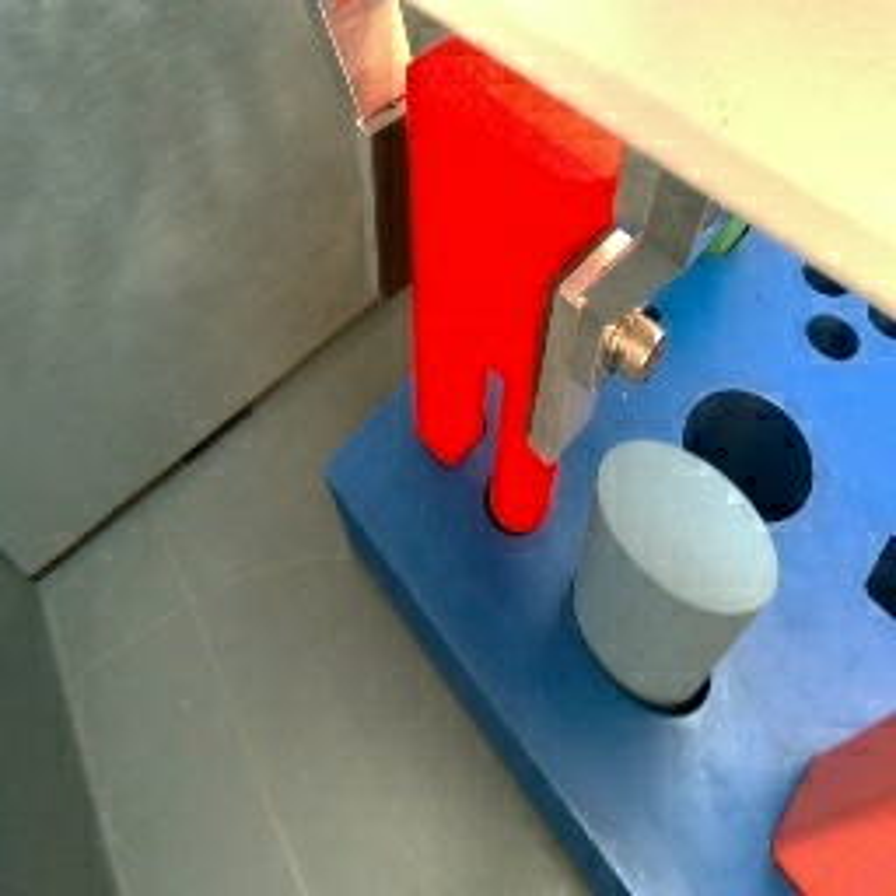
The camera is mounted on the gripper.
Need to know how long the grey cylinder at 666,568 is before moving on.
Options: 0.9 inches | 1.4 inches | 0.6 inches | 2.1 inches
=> 2.1 inches
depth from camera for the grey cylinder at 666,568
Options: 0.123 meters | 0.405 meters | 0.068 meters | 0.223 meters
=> 0.123 meters
